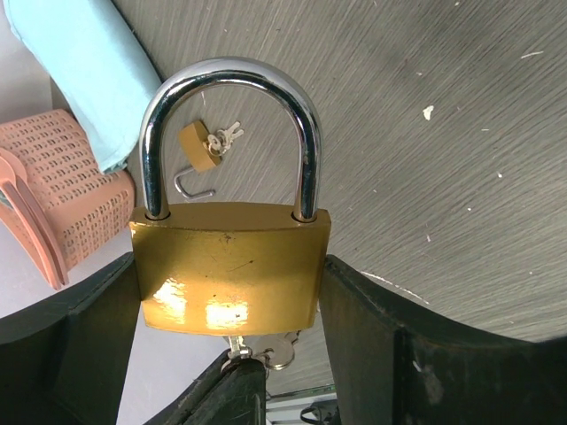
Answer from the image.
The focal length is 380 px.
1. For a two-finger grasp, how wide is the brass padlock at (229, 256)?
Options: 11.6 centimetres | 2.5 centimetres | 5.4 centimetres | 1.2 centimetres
5.4 centimetres
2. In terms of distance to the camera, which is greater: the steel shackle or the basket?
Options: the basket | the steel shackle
the basket
